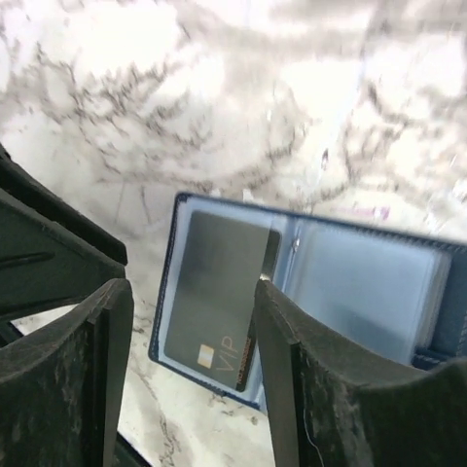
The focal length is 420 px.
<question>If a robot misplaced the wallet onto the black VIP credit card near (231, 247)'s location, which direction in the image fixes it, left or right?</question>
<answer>Right.</answer>
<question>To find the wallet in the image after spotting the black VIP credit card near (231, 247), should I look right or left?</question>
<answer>Right.</answer>
